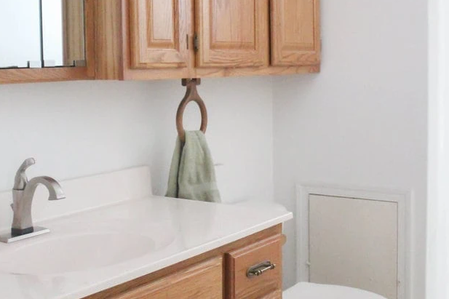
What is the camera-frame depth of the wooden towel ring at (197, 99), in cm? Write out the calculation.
Edge pixels: (198, 78), (202, 134)
Actual size across the view ≈ 19.5 cm
Size in pixels = √((202 - 198)² + (134 - 78)²) = 56 px
Focal length ≈ 710 px
Distance from the camera = focal length · actual size / size in pixels = 710 · 19.5 / 56 = 247.2 cm
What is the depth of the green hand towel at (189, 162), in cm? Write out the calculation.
Edge pixels: (193, 130), (193, 201)
Actual size across the view ≈ 23.9 cm
Size in pixels = 201 - 130 = 71 px
Distance from the camera = focal length · actual size / size in pixels = 710 · 23.9 / 71 = 239.0 cm
